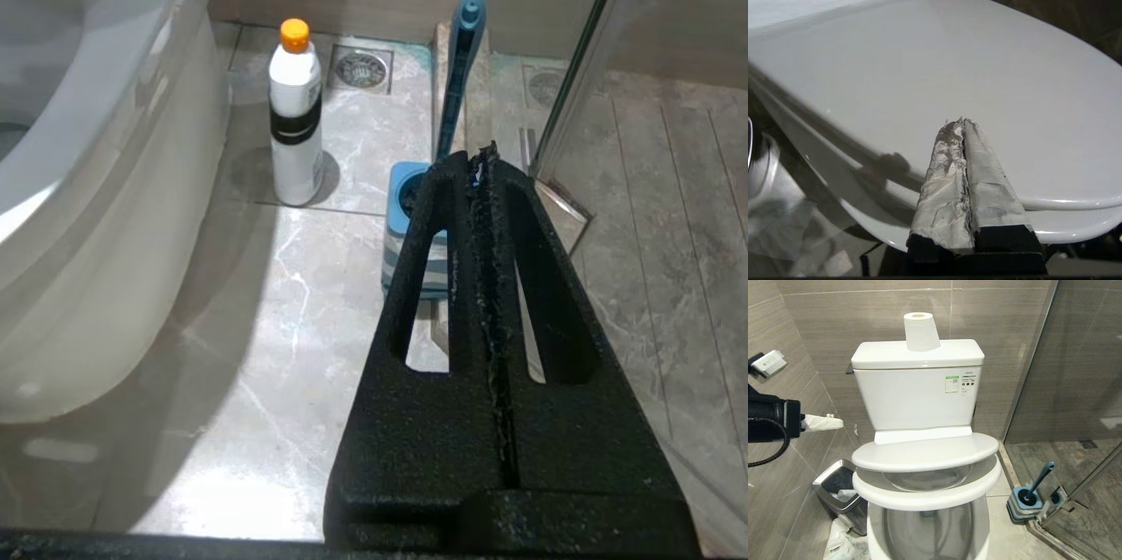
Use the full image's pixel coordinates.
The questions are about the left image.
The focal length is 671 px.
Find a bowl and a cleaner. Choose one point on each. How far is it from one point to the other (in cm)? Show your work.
Bowl: pixel (52, 176), depth ≈ 43.2 cm
Cleaner: pixel (293, 110), depth ≈ 77.1 cm
Offset in the image plane ≈ 13.5 cm
Depth offset = 77.1 − 43.2 = 33.9 cm
Distance = √(offset in the image plane² + depth offset²) = √(13.5² + 33.9²) = 36.5 cm
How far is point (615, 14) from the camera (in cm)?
42.8
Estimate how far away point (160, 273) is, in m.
0.758
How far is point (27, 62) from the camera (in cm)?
64.3
